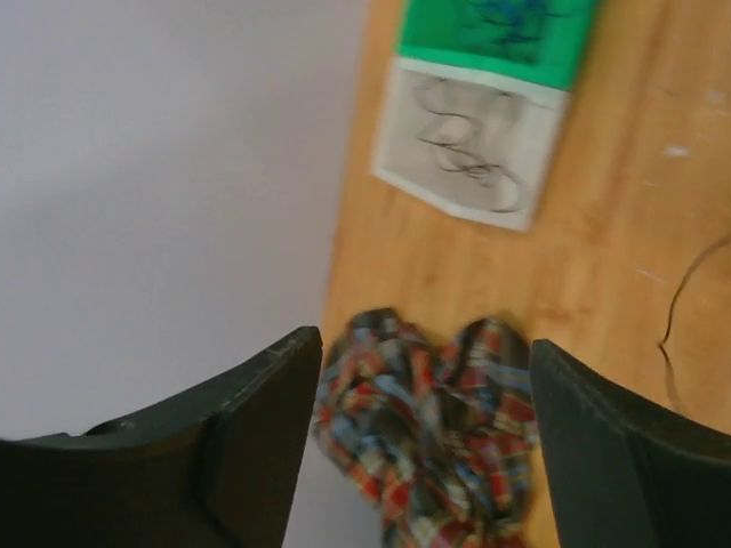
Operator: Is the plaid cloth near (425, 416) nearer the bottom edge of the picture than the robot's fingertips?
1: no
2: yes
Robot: 2
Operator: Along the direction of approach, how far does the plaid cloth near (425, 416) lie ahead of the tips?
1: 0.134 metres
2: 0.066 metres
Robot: 1
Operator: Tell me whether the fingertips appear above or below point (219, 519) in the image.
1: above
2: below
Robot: 1
